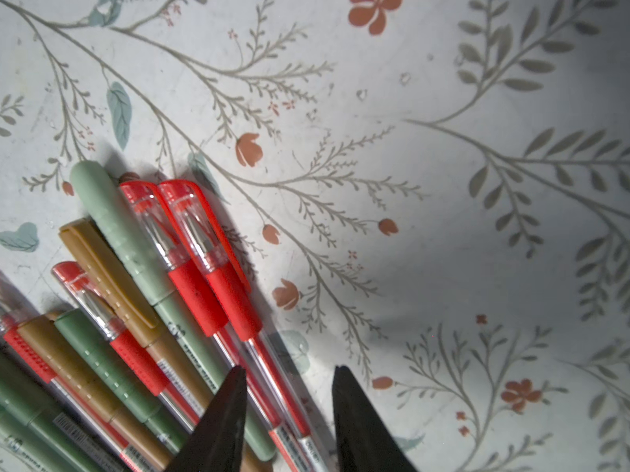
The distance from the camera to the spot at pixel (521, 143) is 9.2 centimeters.
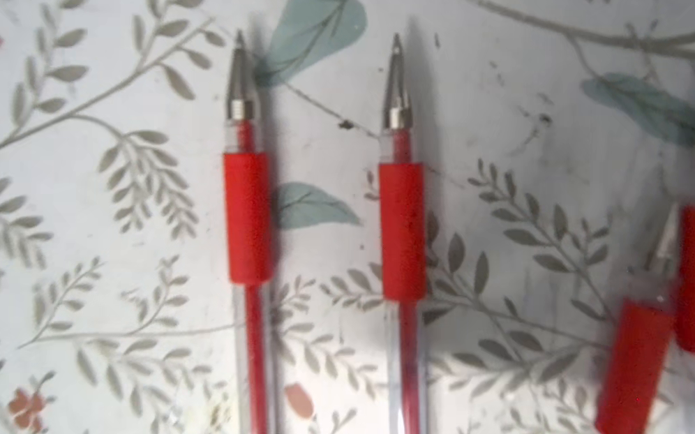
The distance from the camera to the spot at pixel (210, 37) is 11.8 centimeters.
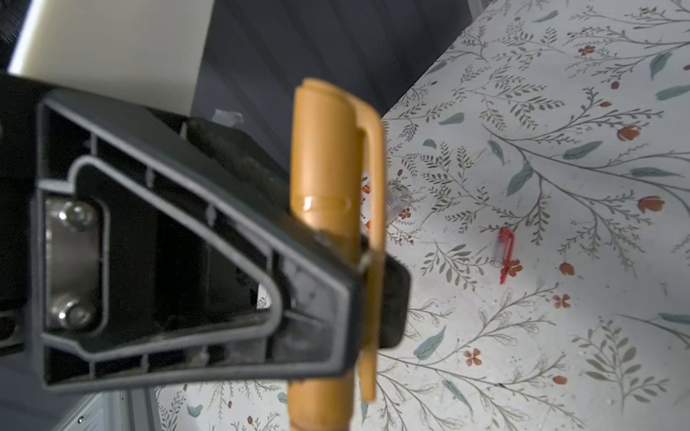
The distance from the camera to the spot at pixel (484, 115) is 43.9 centimeters.
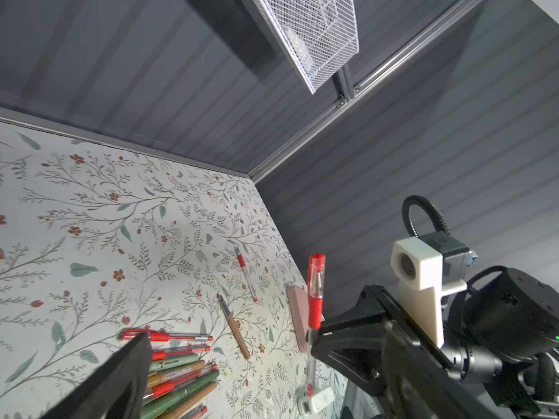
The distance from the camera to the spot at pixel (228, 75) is 49.9 centimeters.
